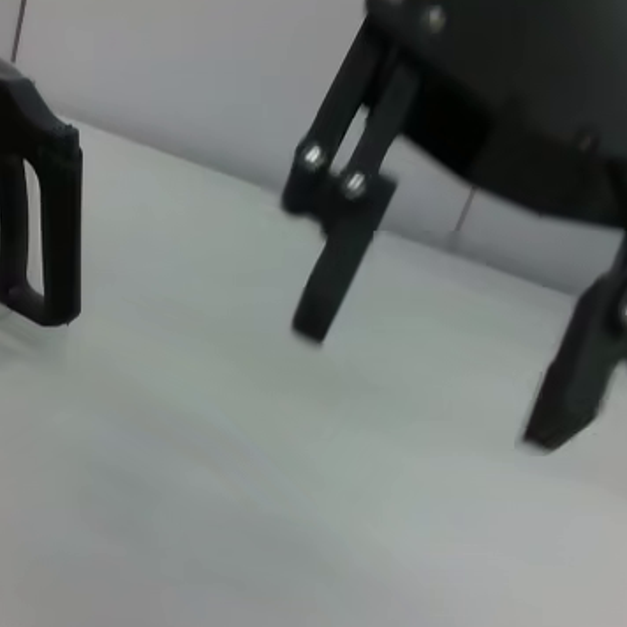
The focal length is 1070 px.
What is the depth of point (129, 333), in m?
0.560
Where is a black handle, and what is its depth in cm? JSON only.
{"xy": [22, 129], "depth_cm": 46.0}
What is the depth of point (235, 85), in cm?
85.4
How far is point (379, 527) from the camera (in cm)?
45.7
